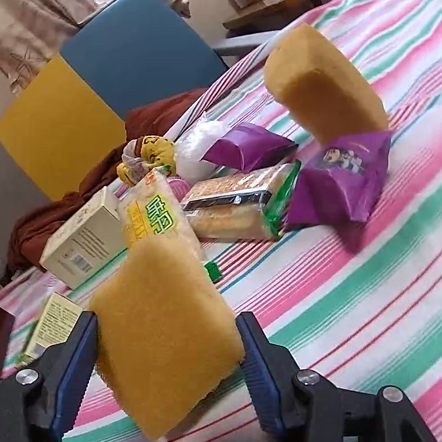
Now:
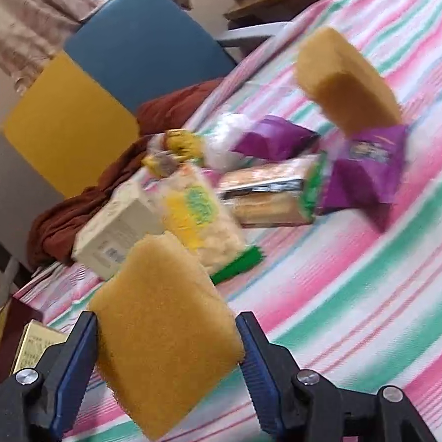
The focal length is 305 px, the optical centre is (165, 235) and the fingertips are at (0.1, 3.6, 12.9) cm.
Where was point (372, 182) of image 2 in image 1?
[342, 195]
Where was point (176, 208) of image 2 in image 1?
[137, 218]
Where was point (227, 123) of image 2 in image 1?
[202, 130]
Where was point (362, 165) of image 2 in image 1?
[333, 176]
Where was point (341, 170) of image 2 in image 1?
[309, 181]
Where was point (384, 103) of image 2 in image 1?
[367, 109]
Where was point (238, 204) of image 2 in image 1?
[201, 216]
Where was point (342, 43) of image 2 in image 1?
[321, 43]
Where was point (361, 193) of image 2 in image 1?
[330, 207]
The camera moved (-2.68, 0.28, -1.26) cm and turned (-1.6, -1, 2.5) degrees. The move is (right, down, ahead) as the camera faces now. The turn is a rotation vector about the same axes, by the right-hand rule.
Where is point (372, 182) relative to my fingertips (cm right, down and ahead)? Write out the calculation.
Match in image 1: (342, 195)
Lens distortion: too large to triangulate
Depth ≈ 12.8 cm
Right of the camera ≈ 10.5 cm
Down from the camera ≈ -2.7 cm
From the fingertips = (right, down, depth) − fingertips = (10.5, -2.7, 12.8) − (0.1, 3.6, 12.9) = (10.4, -6.3, -0.1) cm
Between the fingers? no
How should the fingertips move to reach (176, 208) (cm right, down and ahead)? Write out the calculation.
Match in image 1: (137, 218)
Lens distortion: small
With the camera's turn undone = (137, 218) rotated by (1.6, 1, -2.5) degrees = (141, 211)
Shift in x = 141 − 176 = -35 px
Pixels from centre = 141 − 165 = -24 px
Depth = (focal length × move right − pixels from centre × move ahead) ÷ shift = (305 × (-2.68) − (-24) × (-1.26)) ÷ (-35) = (-817.4 − 30.24) ÷ (-35) = -847.64 ÷ (-35) = 24.2 cm
Right of the camera = (x − centre x) × depth ÷ focal length = (176 − 165) × 24.2 ÷ 305 = 0.9 cm
Down from the camera = (y − centre y) × depth ÷ focal length = (208 − 235) × 24.2 ÷ 305 = -2.1 cm
From the fingertips = (right, down, depth) − fingertips = (0.9, -2.1, 24.2) − (0.1, 3.6, 12.9) = (0.8, -5.7, 11.3) cm
Between the fingers? no
